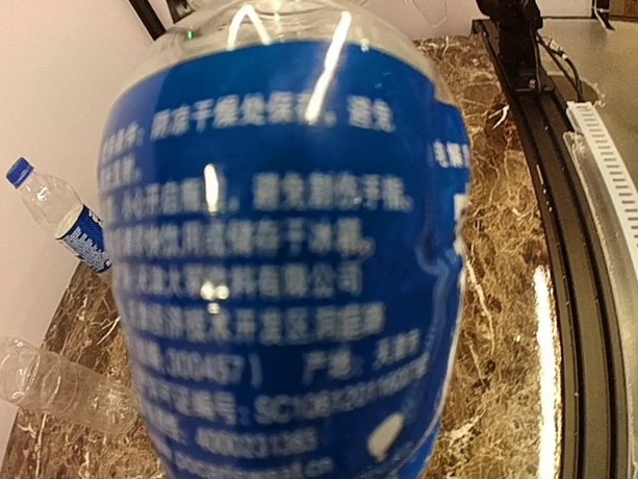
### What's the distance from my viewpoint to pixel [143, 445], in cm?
30 cm.

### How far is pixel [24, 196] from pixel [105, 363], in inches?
9 in.

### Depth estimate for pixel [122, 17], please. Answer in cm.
64 cm.

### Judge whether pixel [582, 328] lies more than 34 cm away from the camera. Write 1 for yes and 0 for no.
0

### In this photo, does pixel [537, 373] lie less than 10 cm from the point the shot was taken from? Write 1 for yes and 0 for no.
0

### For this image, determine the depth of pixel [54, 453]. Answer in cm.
32 cm.

